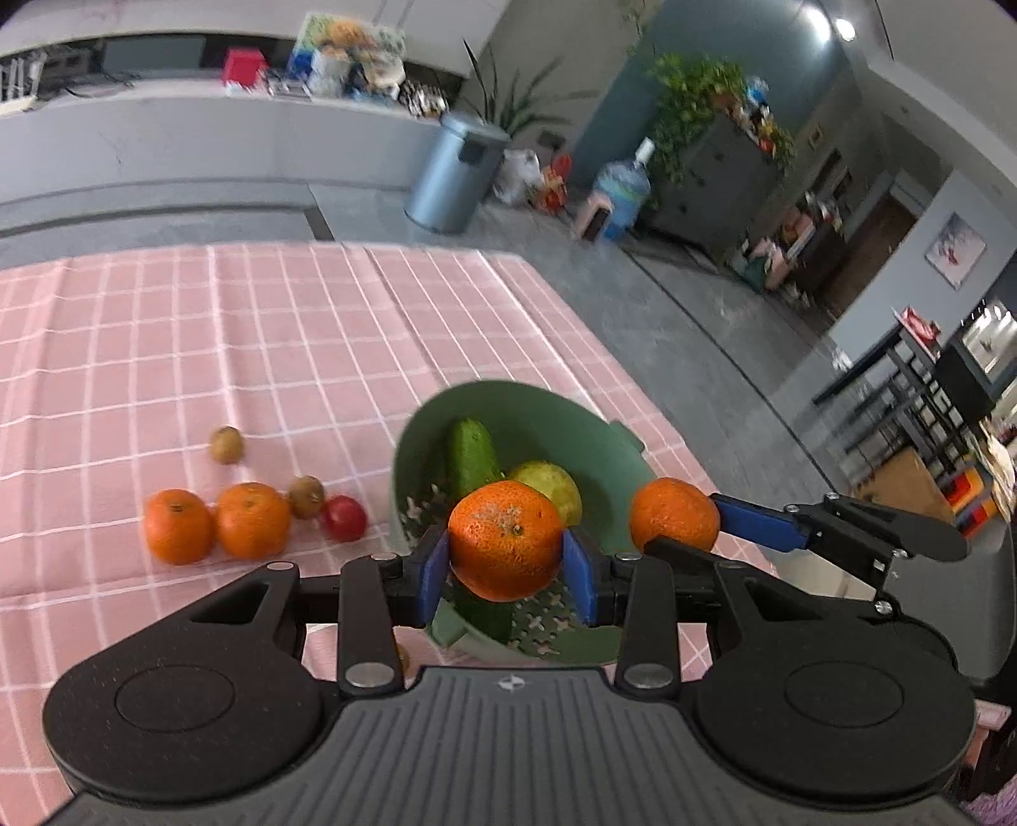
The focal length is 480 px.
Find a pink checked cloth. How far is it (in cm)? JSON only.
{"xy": [316, 348], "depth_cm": 37.3}
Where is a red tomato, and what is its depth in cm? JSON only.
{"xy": [344, 517], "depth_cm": 26.9}
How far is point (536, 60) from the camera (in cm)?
163.5
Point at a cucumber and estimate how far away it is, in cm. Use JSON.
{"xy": [475, 469], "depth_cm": 28.4}
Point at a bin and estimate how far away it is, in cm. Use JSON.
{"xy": [457, 176], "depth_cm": 137.1}
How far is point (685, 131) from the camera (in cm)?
207.3
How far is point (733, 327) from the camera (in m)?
2.302
